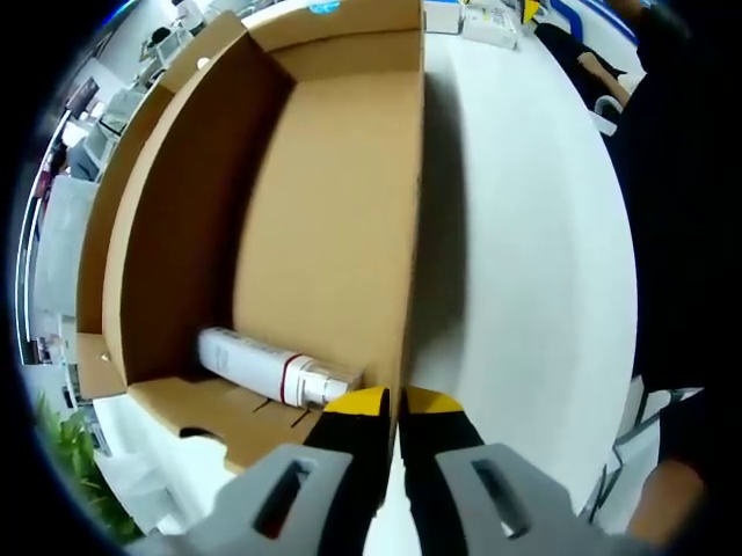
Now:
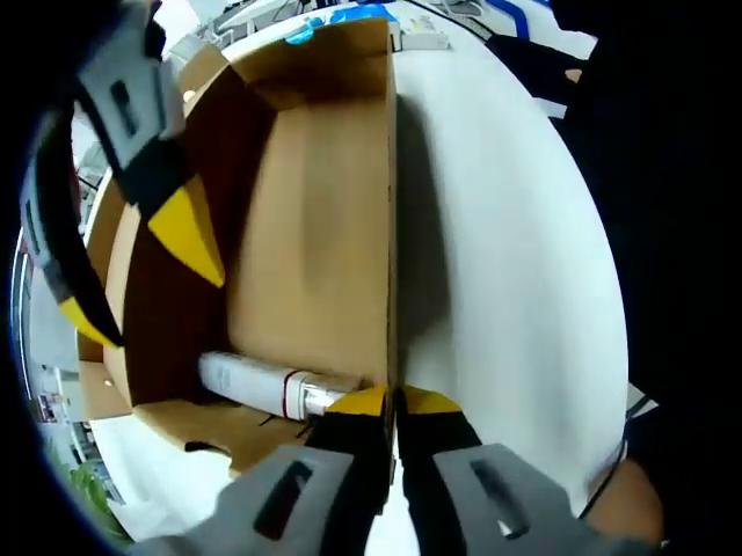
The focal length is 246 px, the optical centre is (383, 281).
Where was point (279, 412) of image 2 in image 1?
[277, 397]
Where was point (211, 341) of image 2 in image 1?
[210, 316]
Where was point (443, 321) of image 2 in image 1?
[457, 321]
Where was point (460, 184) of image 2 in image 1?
[492, 181]
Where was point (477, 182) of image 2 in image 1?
[509, 182]
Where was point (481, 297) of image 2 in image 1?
[498, 302]
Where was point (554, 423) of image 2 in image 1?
[546, 438]
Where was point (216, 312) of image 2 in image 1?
[220, 283]
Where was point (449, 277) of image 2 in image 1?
[468, 277]
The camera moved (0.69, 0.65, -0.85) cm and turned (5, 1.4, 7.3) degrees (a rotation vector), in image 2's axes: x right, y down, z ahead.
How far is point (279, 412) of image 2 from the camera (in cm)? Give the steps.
Same point in image 1: (277, 397)
Lens distortion: too large to triangulate
Estimated depth: about 11.9 cm
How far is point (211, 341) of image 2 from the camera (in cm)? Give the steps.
Same point in image 1: (210, 316)
Lens distortion: too large to triangulate
Estimated depth: about 15.8 cm
